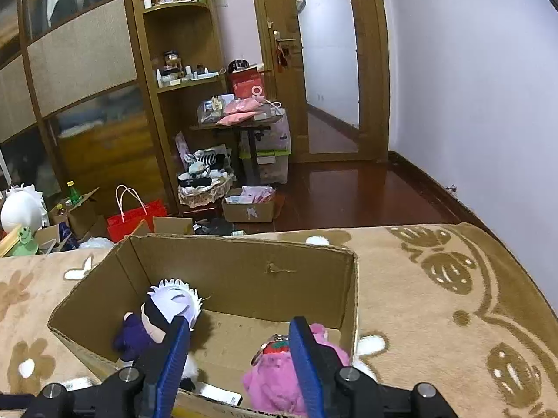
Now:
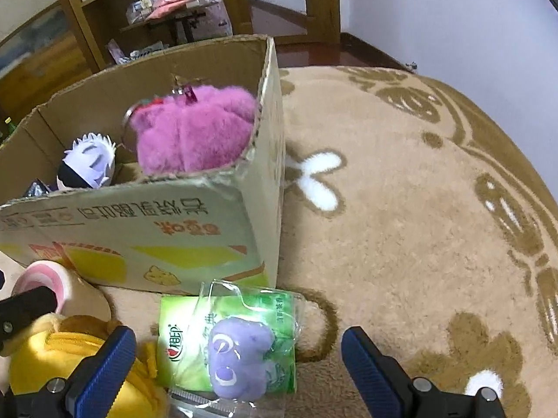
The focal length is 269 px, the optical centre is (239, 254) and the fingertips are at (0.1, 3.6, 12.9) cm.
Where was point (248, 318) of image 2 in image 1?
out of view
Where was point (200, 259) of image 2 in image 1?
out of view
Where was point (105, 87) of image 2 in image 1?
[202, 248]
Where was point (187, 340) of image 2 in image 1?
out of view
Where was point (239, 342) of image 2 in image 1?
out of view
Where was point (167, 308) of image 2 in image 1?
out of view
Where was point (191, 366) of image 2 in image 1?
out of view
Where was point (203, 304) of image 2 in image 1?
out of view
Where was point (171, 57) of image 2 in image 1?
[270, 247]
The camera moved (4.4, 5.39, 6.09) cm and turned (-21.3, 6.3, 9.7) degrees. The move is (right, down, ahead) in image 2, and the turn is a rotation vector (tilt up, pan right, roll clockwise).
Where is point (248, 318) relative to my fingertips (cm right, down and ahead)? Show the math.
Same point in image 1: out of view, so can't triangulate
Estimated depth ~ 12.7 cm
Right of the camera = (x - centre x) * depth / focal length = (248 - 239) * 12.7 / 269 = 0.4 cm
Down from the camera = (y - centre y) * depth / focal length = (318 - 254) * 12.7 / 269 = 3.0 cm
Offset = (right, down, depth) - fingertips = (0.4, 3.0, 12.7) - (0.1, 3.6, 12.9) = (0.3, -0.6, -0.2) cm
Is that point where the fingertips would close? yes
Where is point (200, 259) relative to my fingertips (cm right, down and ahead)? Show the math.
Same point in image 1: out of view, so can't triangulate
Estimated depth ~ 12.2 cm
Right of the camera = (x - centre x) * depth / focal length = (200 - 239) * 12.2 / 269 = -1.8 cm
Down from the camera = (y - centre y) * depth / focal length = (259 - 254) * 12.2 / 269 = 0.2 cm
Offset = (right, down, depth) - fingertips = (-1.8, 0.2, 12.2) - (0.1, 3.6, 12.9) = (-1.9, -3.4, -0.7) cm
Is that point where the fingertips would close? no
